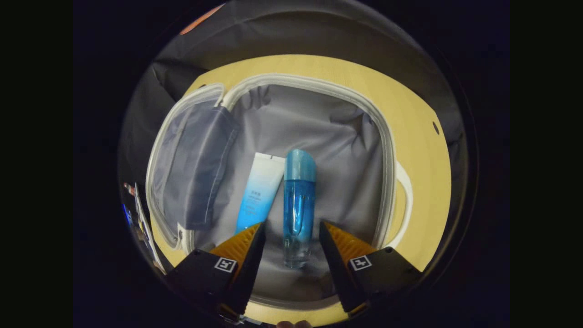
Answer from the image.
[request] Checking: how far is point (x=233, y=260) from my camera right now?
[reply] 7.6 centimeters
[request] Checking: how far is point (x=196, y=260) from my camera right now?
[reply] 6.8 centimeters
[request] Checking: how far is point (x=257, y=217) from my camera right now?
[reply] 16.5 centimeters
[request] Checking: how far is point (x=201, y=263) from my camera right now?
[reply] 6.6 centimeters
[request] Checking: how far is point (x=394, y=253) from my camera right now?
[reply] 7.0 centimeters
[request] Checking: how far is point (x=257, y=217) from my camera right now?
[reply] 16.5 centimeters
